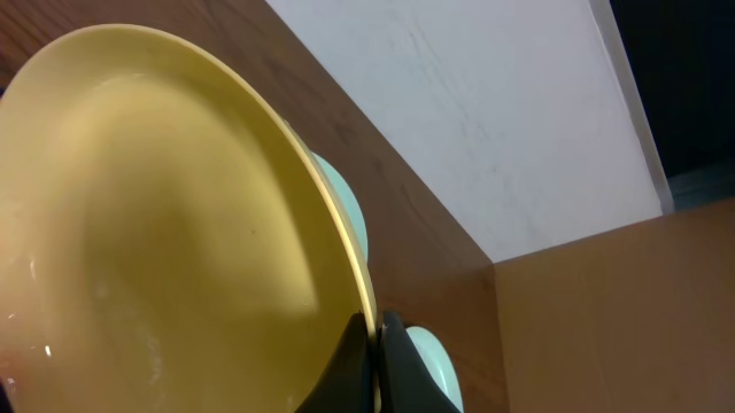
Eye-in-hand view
the spot at pixel 319,305 depth (millimeters)	116
estimated depth of the spot at pixel 487,228 (millimeters)	837
estimated depth of the spot at pixel 215,357 (millimeters)	142
the spot at pixel 278,45 z distance from camera (millimeters)	520
less depth (the spot at pixel 121,94 vs the spot at pixel 627,182)	spot at pixel 121,94
